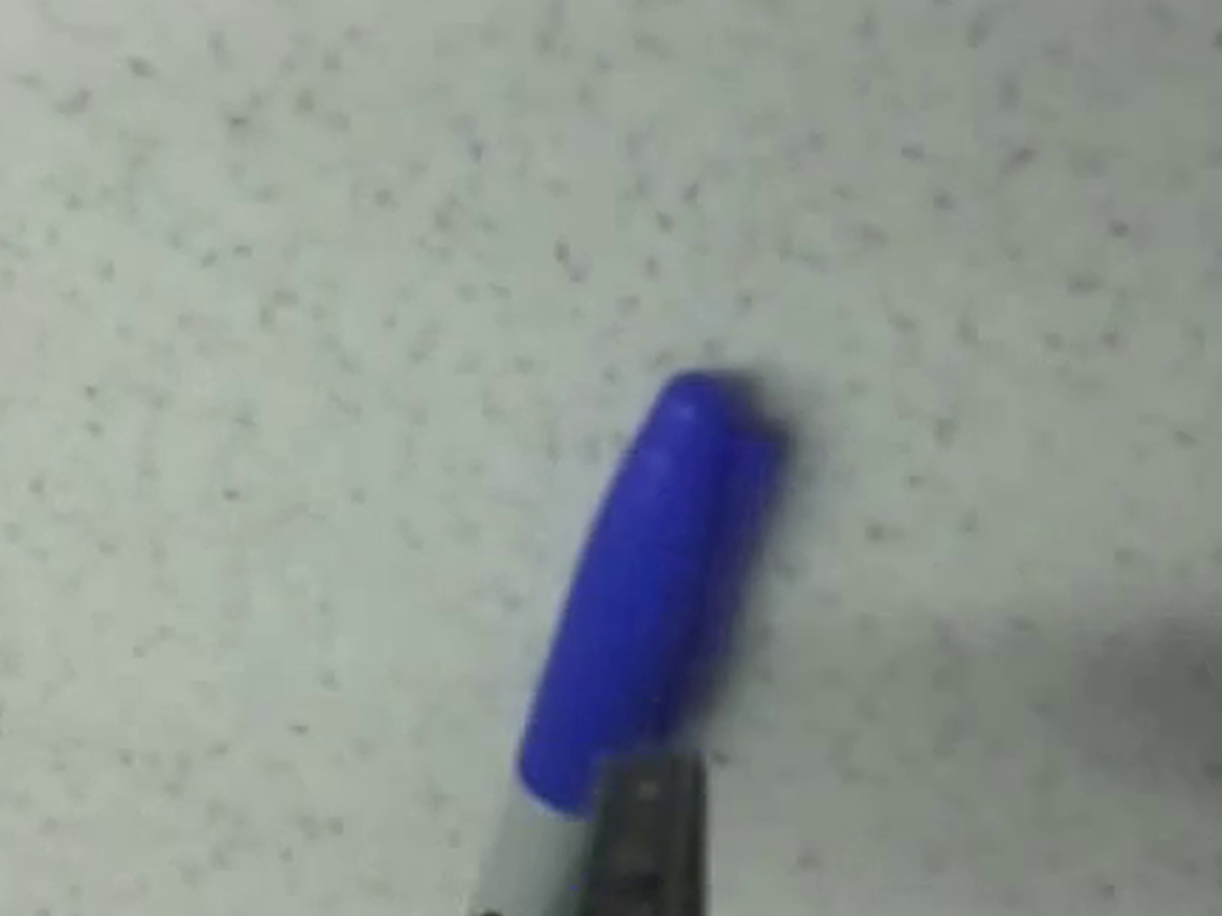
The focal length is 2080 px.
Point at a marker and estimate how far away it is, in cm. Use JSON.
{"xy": [696, 480], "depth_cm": 20.1}
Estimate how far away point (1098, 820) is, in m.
0.224
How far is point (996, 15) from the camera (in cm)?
17.7
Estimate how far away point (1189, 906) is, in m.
0.229
